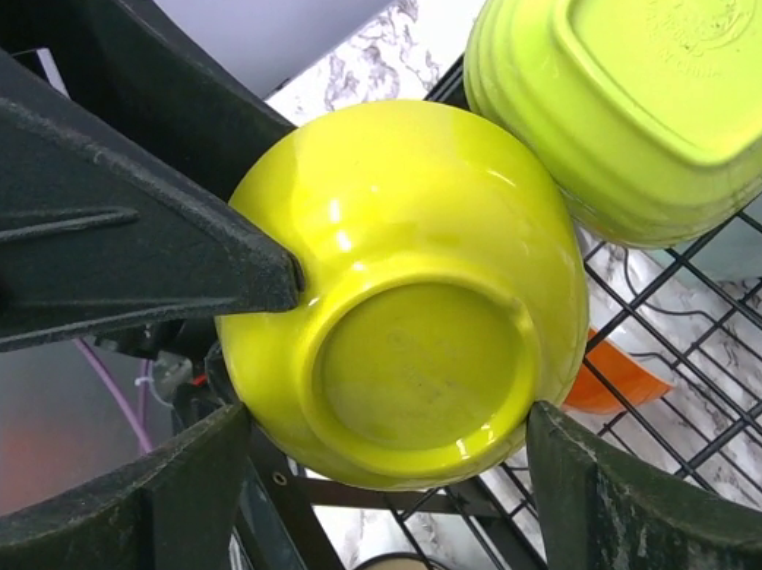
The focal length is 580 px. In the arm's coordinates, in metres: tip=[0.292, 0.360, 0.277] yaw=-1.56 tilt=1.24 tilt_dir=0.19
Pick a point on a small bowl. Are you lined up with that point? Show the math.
Small bowl: at (664, 101)
Where the gripper would land if lowered vertically: (391, 413)
Error right in the picture ≈ 0.077 m
Error up in the picture ≈ 0.059 m
Picture right, in the arm's axes = (cos(yaw), sin(yaw)) = (cos(-1.56), sin(-1.56)) = (0.011, -1.000)
Picture up, in the arm's axes = (-sin(yaw), cos(yaw)) = (1.000, 0.011)
Move = error right · picture right + error up · picture up = 0.077 · (0.011, -1.000) + 0.059 · (1.000, 0.011) = (0.060, -0.076) m
Target = tip + move = (0.292, 0.360) + (0.060, -0.076) = (0.352, 0.284) m
Distance to move = √(0.060² + (-0.076)²) = 0.097 m
Lined up (within 0.02 m)? 0.097 ≥ 0.02, so no
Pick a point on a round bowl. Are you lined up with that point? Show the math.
Round bowl: at (440, 319)
Where the gripper would land if lowered vertically: (391, 413)
Error right in the picture ≈ 0.027 m
Error up in the picture ≈ 0.013 m
Picture right, in the arm's axes = (cos(yaw), sin(yaw)) = (cos(-1.56), sin(-1.56)) = (0.011, -1.000)
Picture up, in the arm's axes = (-sin(yaw), cos(yaw)) = (1.000, 0.011)
Move = error right · picture right + error up · picture up = 0.027 · (0.011, -1.000) + 0.013 · (1.000, 0.011) = (0.013, -0.027) m
Target = tip + move = (0.292, 0.360) + (0.013, -0.027) = (0.305, 0.333) m
Distance to move = √(0.013² + (-0.027)²) = 0.030 m
Lined up (within 0.02 m)? 0.030 ≥ 0.02, so no
